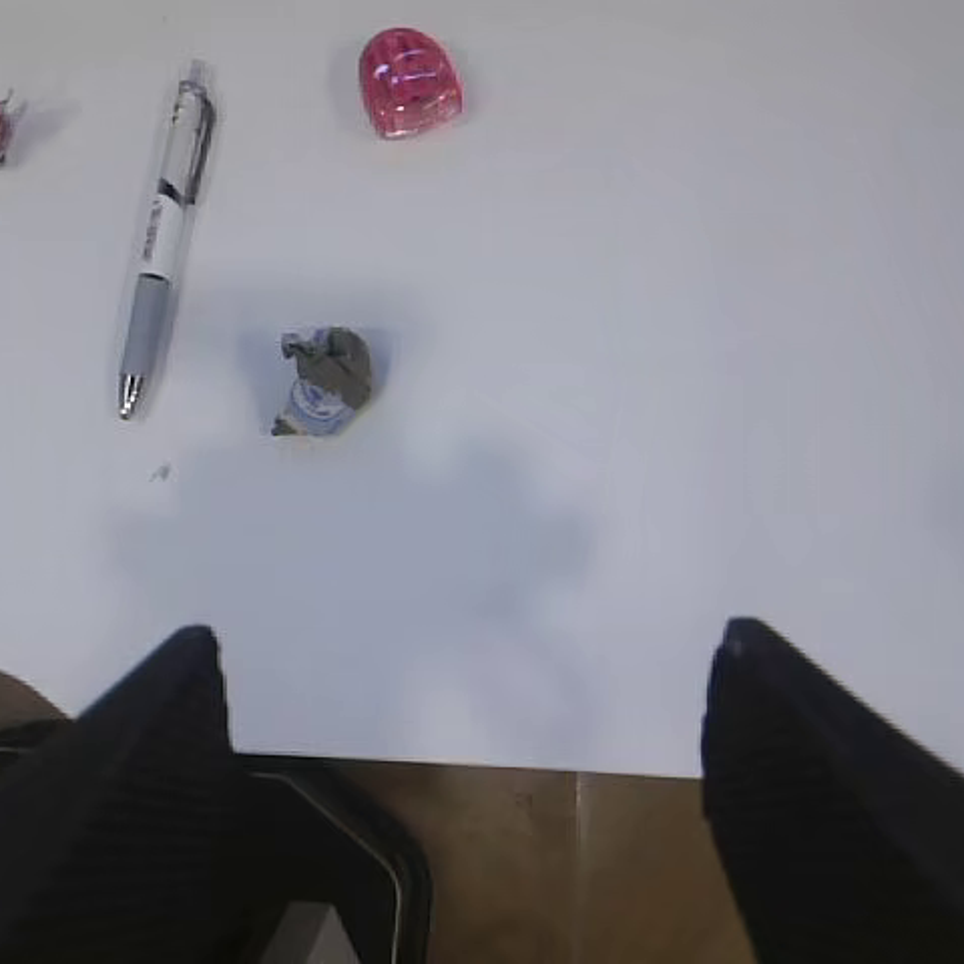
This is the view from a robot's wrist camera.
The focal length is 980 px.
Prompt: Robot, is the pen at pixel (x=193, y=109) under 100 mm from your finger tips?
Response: no

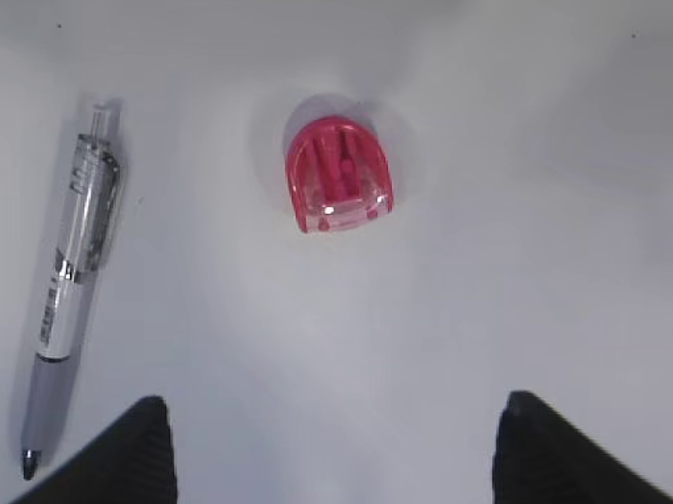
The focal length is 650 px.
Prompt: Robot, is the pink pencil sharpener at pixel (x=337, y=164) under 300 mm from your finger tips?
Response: yes

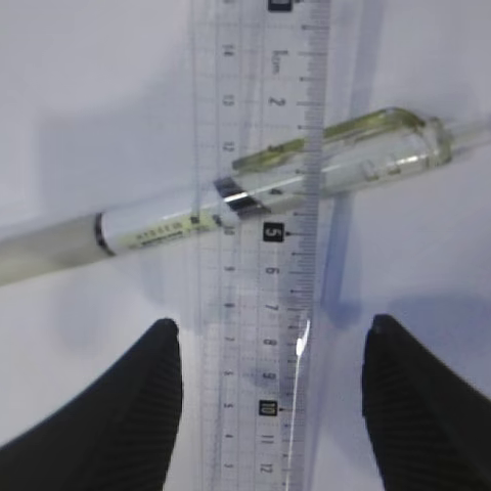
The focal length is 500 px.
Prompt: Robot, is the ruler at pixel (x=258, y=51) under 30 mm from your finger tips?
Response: no

